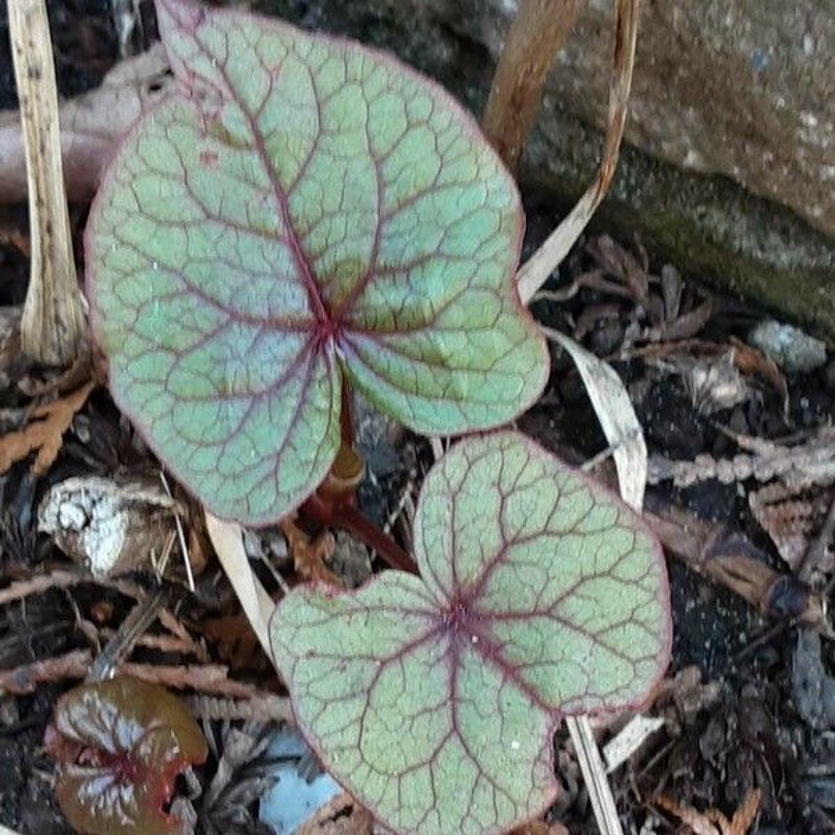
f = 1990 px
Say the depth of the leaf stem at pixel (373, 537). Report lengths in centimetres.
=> Relative to the camera, the leaf stem at pixel (373, 537) sits at a depth of 19.4 centimeters.
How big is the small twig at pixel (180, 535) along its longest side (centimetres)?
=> Taking its longest dimension, the small twig at pixel (180, 535) measures about 1.3 centimeters.
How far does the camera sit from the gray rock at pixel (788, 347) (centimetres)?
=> The gray rock at pixel (788, 347) lies at roughly 22.1 centimeters from the camera.
